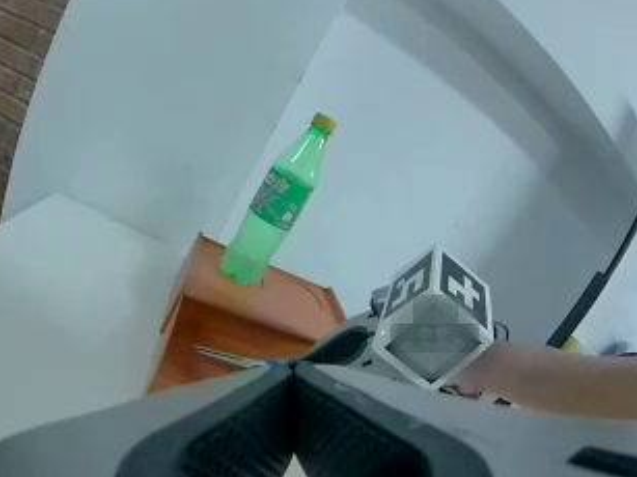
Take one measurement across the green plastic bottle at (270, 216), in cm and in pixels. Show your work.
Physical span ≈ 23.6 cm
Opposite edges: (235, 278), (328, 116)
Apparent span = sqrt((328 - 235)^2 + (278 - 116)^2) = 187 px
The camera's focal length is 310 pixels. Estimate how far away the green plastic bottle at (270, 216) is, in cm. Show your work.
Depth = focal length * physical span / apparent span = 310 * 23.6 / 187 = 39.1 cm
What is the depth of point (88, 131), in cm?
46.5
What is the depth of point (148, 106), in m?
0.464
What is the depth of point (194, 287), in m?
0.348
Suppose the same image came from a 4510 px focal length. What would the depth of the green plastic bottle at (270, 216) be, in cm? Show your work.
Depth = focal length * physical span / apparent span = 4510 * 23.6 / 187 = 569.2 cm
